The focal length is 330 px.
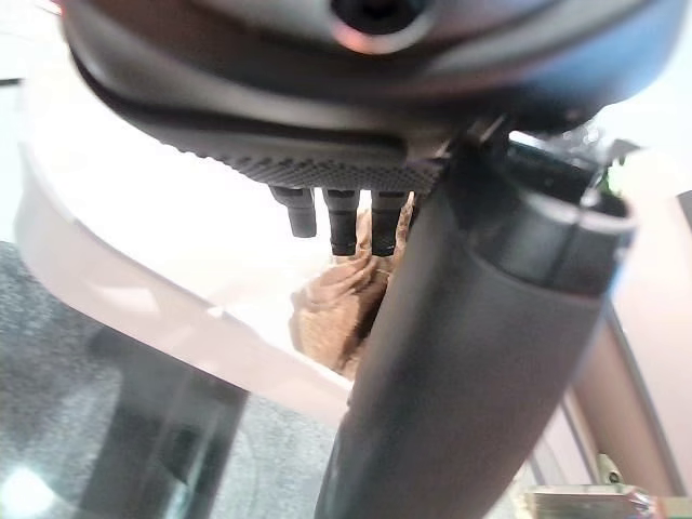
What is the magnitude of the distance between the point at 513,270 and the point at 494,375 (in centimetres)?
2.2

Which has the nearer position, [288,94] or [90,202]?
[288,94]

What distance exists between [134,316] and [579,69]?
12.4cm

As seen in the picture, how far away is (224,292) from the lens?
0.17 metres

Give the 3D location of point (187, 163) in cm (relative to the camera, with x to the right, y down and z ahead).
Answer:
(-9.0, -5.8, 17.1)

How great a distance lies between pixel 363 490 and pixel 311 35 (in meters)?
0.10

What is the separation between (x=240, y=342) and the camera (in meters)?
0.11

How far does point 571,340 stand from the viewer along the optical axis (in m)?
0.06

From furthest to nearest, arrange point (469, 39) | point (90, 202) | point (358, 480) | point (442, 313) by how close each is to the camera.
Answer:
point (90, 202)
point (358, 480)
point (442, 313)
point (469, 39)

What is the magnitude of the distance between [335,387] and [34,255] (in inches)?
4.07

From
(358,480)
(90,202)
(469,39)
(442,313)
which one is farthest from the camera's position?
(90,202)

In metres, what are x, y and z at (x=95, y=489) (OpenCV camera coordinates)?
(-0.127, 0.103, 0.157)

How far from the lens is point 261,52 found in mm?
45

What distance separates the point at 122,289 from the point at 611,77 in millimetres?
123

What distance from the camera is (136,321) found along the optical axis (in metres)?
0.10

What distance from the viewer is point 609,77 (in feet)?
0.15

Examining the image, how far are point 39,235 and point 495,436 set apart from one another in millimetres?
133

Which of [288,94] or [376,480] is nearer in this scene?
[288,94]

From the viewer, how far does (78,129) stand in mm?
137

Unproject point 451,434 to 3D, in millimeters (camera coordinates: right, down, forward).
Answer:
(20, 35, 73)

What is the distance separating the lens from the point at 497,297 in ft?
0.19

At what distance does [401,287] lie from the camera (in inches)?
3.06
